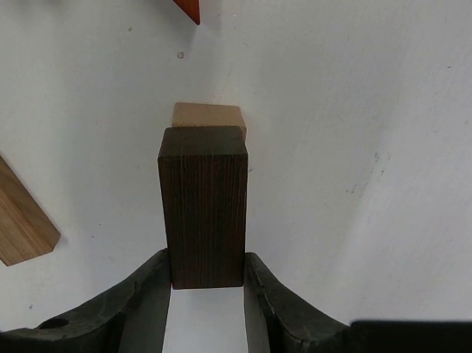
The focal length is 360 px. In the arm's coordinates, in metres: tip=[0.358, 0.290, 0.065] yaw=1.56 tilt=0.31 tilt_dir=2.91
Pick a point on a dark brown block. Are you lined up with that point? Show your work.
Dark brown block: at (203, 208)
Spot straight below the gripper: (207, 258)
Gap right in the picture ≈ 0.000 m
Gap up in the picture ≈ 0.029 m
Picture right, in the arm's axes = (cos(yaw), sin(yaw)) = (cos(1.56), sin(1.56)) = (0.011, 1.000)
Picture up, in the arm's axes = (-sin(yaw), cos(yaw)) = (-1.000, 0.011)
Move = gap right * picture right + gap up * picture up = 0.000 * (0.011, 1.000) + 0.029 * (-1.000, 0.011) = (-0.029, 0.000) m
Goal = tip + move = (0.358, 0.290) + (-0.029, 0.000) = (0.329, 0.290) m
Length of the move = sqrt((-0.029)^2 + 0.000^2) = 0.029 m
Lined up (within 0.02 m)? 0.029 >= 0.02, so no
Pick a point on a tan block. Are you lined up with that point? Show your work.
Tan block: at (208, 116)
Spot straight below the gripper: (207, 258)
Gap right in the picture ≈ 0.002 m
Gap up in the picture ≈ 0.050 m
Picture right, in the arm's axes = (cos(yaw), sin(yaw)) = (cos(1.56), sin(1.56)) = (0.011, 1.000)
Picture up, in the arm's axes = (-sin(yaw), cos(yaw)) = (-1.000, 0.011)
Move = gap right * picture right + gap up * picture up = 0.002 * (0.011, 1.000) + 0.050 * (-1.000, 0.011) = (-0.050, 0.003) m
Goal = tip + move = (0.358, 0.290) + (-0.050, 0.003) = (0.308, 0.293) m
Length of the move = sqrt((-0.050)^2 + 0.003^2) = 0.050 m
Lined up (within 0.02 m)? 0.050 >= 0.02, so no
